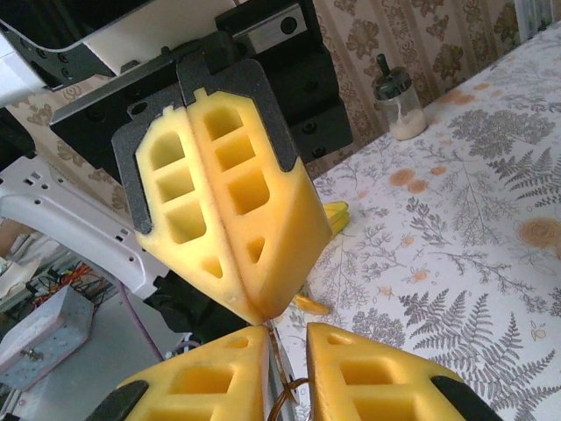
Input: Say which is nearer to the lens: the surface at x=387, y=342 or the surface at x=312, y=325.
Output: the surface at x=312, y=325
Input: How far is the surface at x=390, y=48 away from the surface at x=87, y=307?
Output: ~84.5 cm
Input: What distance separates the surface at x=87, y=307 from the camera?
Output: ~75.7 cm
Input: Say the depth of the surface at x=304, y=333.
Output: ~42.9 cm
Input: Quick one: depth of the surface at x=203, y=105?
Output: ~10.1 cm
